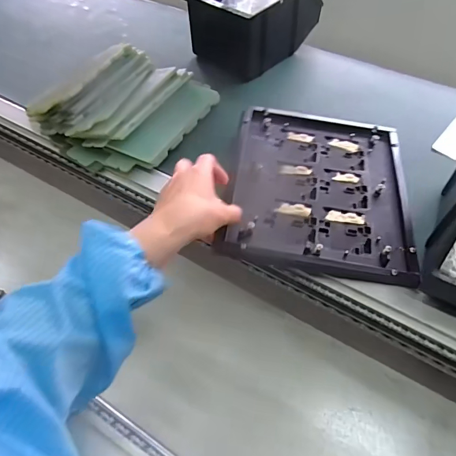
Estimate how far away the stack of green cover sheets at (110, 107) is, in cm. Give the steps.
Endpoints: (184, 69), (89, 169)
Actual size: about 21.9 cm
Size in the image = sqrt((184 - 89)^2 + (169 - 69)^2) = 138 px
Focal length: about 390 px
Depth = focal length * actual size / size in the image = 390 * 21.9 / 138 = 61.9 cm
